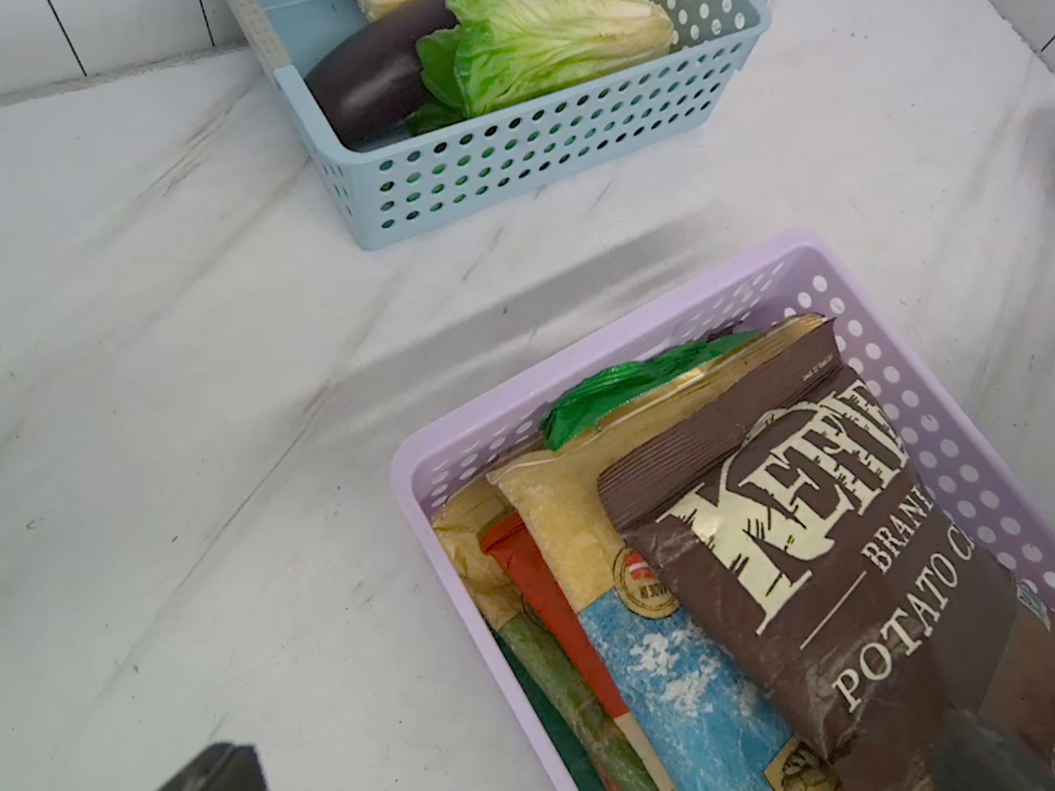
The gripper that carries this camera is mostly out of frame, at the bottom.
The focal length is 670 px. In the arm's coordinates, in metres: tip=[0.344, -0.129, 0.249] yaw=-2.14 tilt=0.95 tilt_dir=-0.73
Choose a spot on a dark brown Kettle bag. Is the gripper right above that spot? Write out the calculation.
Dark brown Kettle bag: at (812, 573)
Spot straight below the gripper: (447, 753)
Error right in the picture ≈ 0.118 m
Error up in the picture ≈ 0.053 m
Picture right, in the arm's axes = (cos(yaw), sin(yaw)) = (cos(-2.14), sin(-2.14)) = (-0.539, -0.842)
Picture up, in the arm's axes = (-sin(yaw), cos(yaw)) = (0.842, -0.539)
Move = error right · picture right + error up · picture up = 0.118 · (-0.539, -0.842) + 0.053 · (0.842, -0.539) = (-0.019, -0.128) m
Target = tip + move = (0.344, -0.129) + (-0.019, -0.128) = (0.325, -0.257) m
Distance to move = √((-0.019)² + (-0.128)²) = 0.129 m
Lined up (within 0.02 m)? 0.129 ≥ 0.02, so no
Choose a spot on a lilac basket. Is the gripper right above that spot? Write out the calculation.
Lilac basket: at (425, 468)
Spot straight below the gripper: (447, 753)
Error right in the picture ≈ -0.019 m
Error up in the picture ≈ 0.097 m
Picture right, in the arm's axes = (cos(yaw), sin(yaw)) = (cos(-2.14), sin(-2.14)) = (-0.539, -0.842)
Picture up, in the arm's axes = (-sin(yaw), cos(yaw)) = (0.842, -0.539)
Move = error right · picture right + error up · picture up = -0.019 · (-0.539, -0.842) + 0.097 · (0.842, -0.539) = (0.092, -0.036) m
Target = tip + move = (0.344, -0.129) + (0.092, -0.036) = (0.436, -0.165) m
Distance to move = √(0.092² + (-0.036)²) = 0.099 m
Lined up (within 0.02 m)? 0.099 ≥ 0.02, so no
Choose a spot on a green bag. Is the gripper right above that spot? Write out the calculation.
Green bag: at (638, 386)
Spot straight below the gripper: (447, 753)
Error right in the picture ≈ 0.077 m
Error up in the picture ≈ 0.147 m
Picture right, in the arm's axes = (cos(yaw), sin(yaw)) = (cos(-2.14), sin(-2.14)) = (-0.539, -0.842)
Picture up, in the arm's axes = (-sin(yaw), cos(yaw)) = (0.842, -0.539)
Move = error right · picture right + error up · picture up = 0.077 · (-0.539, -0.842) + 0.147 · (0.842, -0.539) = (0.082, -0.144) m
Target = tip + move = (0.344, -0.129) + (0.082, -0.144) = (0.426, -0.273) m
Distance to move = √(0.082² + (-0.144)²) = 0.166 m
Lined up (within 0.02 m)? 0.166 ≥ 0.02, so no
